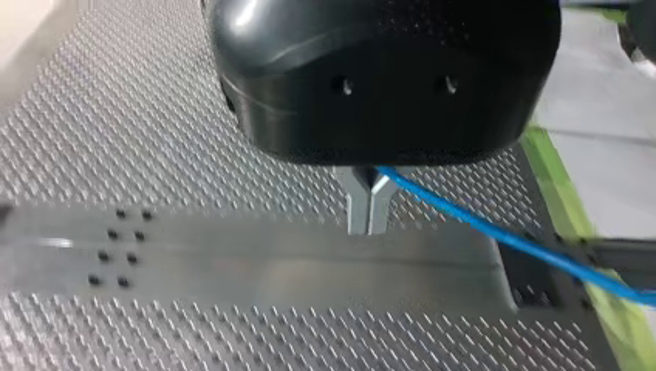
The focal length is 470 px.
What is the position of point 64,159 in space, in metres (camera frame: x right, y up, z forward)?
(-0.345, 0.052, 0.605)

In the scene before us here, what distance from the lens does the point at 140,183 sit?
23.23 inches

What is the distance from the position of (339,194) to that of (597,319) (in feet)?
1.06

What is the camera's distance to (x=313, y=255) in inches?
21.16

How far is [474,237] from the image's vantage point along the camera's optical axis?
0.57 m

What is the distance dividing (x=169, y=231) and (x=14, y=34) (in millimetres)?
530

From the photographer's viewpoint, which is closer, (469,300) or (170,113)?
(469,300)

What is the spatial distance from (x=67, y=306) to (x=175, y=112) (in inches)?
12.68

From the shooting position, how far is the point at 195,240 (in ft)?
1.77

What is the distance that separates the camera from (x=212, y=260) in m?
0.52

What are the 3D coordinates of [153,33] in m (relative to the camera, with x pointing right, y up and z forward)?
(-0.313, 0.292, 0.823)

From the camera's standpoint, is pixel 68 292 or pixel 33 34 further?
pixel 33 34

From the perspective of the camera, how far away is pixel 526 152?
692mm

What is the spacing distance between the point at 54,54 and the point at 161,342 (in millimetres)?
555

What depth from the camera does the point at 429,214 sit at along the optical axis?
595mm

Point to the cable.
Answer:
(497, 235)

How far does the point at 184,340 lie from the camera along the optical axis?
45.7 centimetres

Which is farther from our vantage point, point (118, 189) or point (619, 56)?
point (619, 56)
